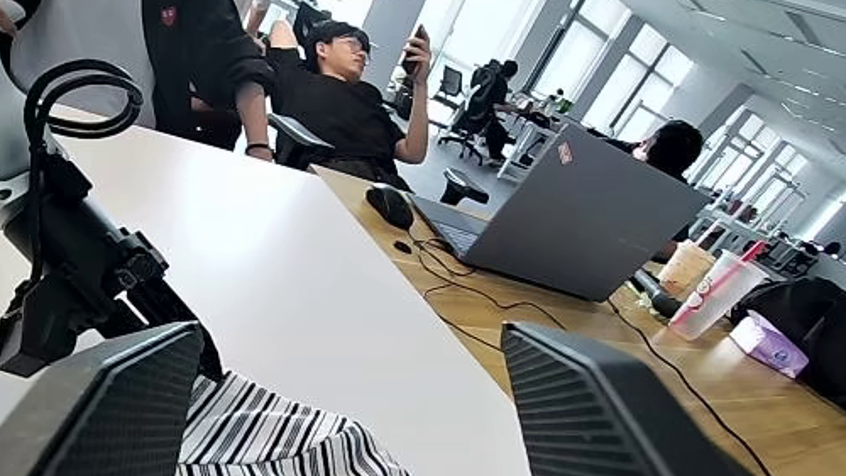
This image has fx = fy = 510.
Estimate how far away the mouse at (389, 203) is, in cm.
84.3
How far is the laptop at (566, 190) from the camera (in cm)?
75.6
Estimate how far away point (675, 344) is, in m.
0.924
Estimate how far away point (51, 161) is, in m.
0.271
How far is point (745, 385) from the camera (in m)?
0.910
